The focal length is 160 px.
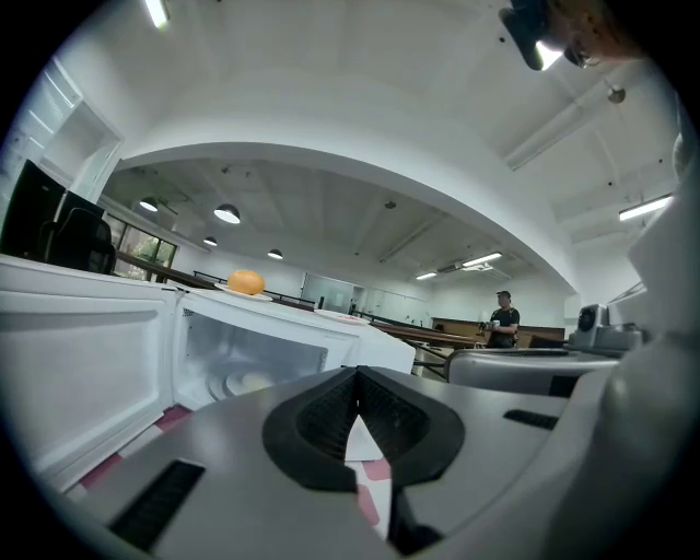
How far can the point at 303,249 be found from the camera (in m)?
4.917

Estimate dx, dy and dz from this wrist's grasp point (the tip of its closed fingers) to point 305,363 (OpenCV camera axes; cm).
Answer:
(-15.8, 20.7, 38.4)

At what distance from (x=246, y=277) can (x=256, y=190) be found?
12.292 ft

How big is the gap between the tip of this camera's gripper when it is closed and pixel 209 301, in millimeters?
280

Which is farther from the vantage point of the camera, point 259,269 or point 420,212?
point 259,269

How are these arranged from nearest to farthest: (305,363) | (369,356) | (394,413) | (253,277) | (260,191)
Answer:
1. (394,413)
2. (369,356)
3. (253,277)
4. (305,363)
5. (260,191)

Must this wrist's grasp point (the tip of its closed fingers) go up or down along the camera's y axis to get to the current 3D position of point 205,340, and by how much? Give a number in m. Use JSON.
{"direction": "down", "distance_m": 0.090}

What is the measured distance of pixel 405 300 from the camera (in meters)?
5.274

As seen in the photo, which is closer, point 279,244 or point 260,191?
point 260,191

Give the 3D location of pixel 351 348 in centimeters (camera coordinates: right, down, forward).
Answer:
(-0.1, 10.9, 26.7)

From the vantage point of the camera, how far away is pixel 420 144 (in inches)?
50.14

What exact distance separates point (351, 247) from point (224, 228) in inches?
165.17

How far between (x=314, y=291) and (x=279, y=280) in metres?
1.148

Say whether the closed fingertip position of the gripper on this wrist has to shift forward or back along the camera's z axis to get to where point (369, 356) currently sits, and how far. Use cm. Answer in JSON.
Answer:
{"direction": "forward", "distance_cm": 13.1}

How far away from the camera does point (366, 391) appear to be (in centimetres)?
9.1

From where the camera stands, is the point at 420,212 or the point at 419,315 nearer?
the point at 420,212

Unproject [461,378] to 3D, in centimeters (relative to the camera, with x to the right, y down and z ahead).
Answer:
(6.1, 5.4, 7.6)

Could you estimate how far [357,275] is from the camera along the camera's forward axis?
515.1 cm

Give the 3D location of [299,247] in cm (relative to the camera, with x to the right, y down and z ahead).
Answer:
(-163.5, -110.4, 489.6)

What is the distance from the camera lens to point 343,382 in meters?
0.088

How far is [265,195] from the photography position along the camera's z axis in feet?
10.339

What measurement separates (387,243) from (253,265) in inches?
162.07

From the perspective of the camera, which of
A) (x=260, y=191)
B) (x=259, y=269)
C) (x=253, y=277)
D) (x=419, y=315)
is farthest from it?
(x=419, y=315)

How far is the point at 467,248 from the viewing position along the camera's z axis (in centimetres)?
372.6

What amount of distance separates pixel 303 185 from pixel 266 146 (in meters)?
2.053

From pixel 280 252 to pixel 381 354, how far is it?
5152 millimetres

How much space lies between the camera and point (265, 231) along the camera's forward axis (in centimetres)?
470.6
